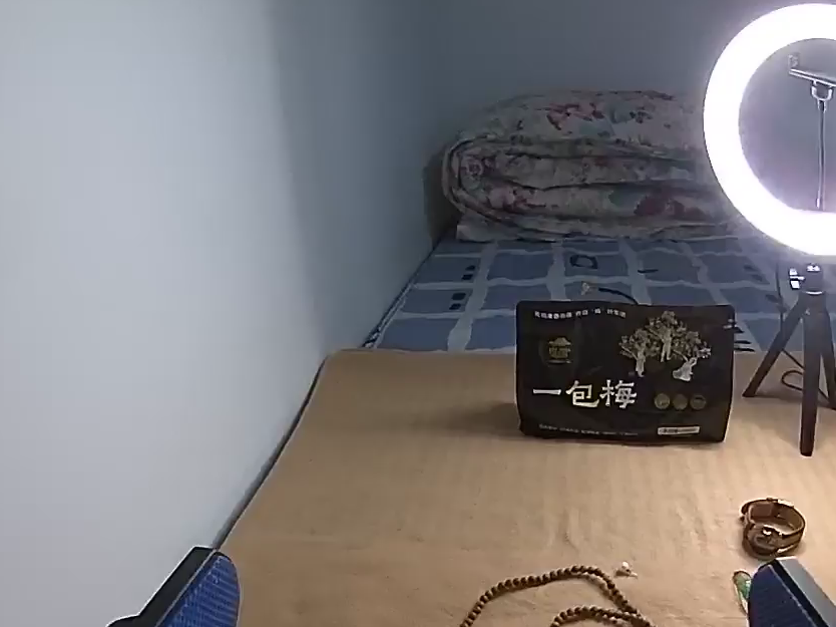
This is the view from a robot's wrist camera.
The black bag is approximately 14.7 centimeters in width.
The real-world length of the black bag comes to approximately 23.5 centimeters.
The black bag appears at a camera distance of 65.0 centimeters.
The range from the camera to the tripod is 61.0 centimeters.
